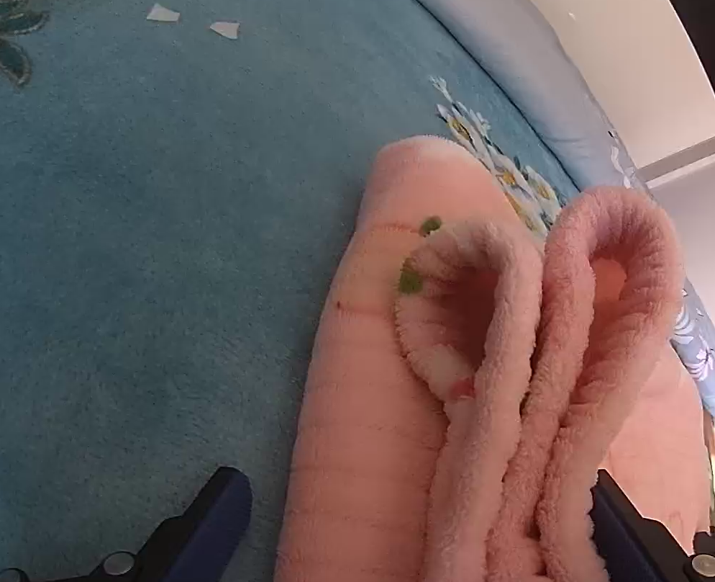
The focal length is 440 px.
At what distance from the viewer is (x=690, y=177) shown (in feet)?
9.31

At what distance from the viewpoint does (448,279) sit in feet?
0.39

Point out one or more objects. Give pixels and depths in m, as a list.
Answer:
- teal floral bedspread (77, 273): 0.103 m

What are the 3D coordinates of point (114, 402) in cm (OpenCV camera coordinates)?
(-6.2, 2.6, 9.7)

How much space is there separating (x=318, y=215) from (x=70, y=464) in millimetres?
129

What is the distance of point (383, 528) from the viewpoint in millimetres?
94

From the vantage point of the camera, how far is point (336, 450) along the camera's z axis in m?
0.11

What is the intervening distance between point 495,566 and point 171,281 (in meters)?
0.11

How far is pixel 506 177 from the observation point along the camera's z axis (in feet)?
1.22

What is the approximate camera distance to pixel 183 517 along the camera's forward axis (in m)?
0.08

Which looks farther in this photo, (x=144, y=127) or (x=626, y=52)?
(x=626, y=52)

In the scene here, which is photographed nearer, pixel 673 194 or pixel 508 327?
pixel 508 327

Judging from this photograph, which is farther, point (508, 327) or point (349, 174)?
point (349, 174)

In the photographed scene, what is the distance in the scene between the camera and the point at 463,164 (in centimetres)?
17.3

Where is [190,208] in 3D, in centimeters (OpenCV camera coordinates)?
(-5.5, -2.8, 13.7)

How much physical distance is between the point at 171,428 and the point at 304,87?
0.17 metres

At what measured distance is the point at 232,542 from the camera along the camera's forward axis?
92mm

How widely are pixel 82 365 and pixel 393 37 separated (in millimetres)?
338
